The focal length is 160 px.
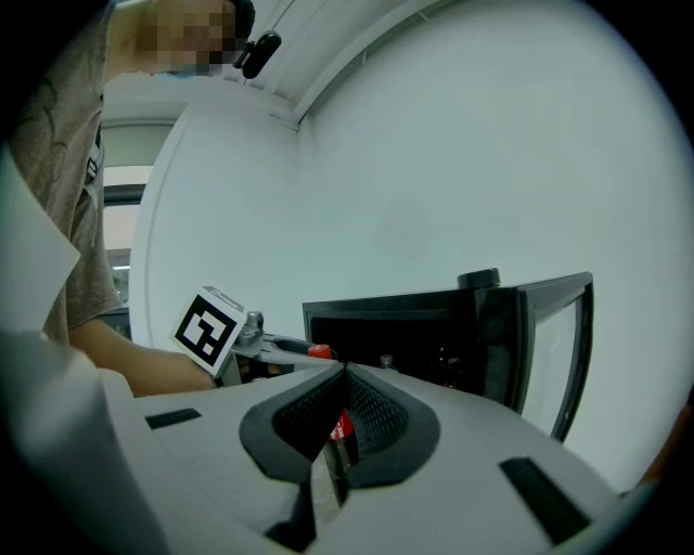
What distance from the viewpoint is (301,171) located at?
110.4 centimetres

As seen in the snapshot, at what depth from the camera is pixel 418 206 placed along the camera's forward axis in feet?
1.824

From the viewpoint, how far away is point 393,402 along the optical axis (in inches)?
2.37

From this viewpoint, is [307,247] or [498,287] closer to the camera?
[498,287]

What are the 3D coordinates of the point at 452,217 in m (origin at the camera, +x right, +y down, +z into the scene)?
(0.345, -0.200, 0.468)

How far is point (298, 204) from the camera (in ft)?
3.489

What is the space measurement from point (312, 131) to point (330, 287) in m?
1.286

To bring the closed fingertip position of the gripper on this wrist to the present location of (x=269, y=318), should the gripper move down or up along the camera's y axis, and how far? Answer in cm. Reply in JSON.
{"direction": "down", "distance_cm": 17.2}

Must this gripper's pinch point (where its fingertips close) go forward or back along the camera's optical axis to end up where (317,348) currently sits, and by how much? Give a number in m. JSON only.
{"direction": "forward", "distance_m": 0.097}

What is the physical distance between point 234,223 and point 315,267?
534 mm

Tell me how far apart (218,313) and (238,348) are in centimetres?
3.9

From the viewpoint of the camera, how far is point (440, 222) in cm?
50.0

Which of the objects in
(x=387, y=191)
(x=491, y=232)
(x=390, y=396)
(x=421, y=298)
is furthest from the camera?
(x=387, y=191)

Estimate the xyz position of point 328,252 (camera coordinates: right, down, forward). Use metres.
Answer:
(-0.110, -0.142, 0.888)

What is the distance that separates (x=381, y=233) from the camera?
668mm

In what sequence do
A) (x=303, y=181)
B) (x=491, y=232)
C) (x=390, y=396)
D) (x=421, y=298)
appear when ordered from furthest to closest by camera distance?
(x=303, y=181), (x=491, y=232), (x=421, y=298), (x=390, y=396)

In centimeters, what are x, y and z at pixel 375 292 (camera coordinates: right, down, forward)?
(11.8, 6.1, 68.6)

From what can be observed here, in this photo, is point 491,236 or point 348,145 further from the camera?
point 348,145

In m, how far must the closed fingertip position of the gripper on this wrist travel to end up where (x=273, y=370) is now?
0.098

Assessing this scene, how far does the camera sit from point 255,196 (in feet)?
2.894

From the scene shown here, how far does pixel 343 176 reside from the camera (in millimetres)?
819

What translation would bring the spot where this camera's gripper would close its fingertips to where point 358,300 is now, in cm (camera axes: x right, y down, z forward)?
(2.4, -1.4, 16.7)

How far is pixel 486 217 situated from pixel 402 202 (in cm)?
31.1

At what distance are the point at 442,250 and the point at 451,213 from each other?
132 millimetres

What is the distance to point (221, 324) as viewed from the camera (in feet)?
0.417

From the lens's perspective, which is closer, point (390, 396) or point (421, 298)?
point (390, 396)

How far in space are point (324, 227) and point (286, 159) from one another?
71.0 centimetres
